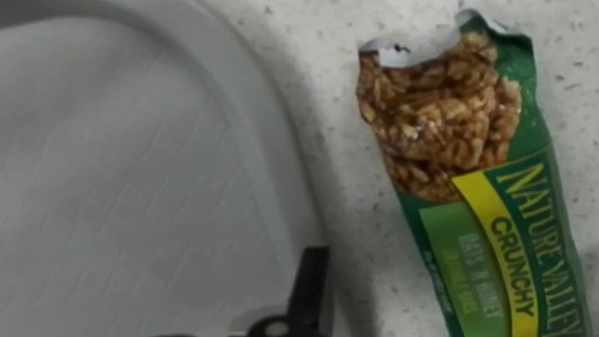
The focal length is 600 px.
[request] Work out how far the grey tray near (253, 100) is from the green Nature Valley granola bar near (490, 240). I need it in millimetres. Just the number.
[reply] 70
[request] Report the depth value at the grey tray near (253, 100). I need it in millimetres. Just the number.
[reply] 150
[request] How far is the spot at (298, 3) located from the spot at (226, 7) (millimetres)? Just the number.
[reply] 19
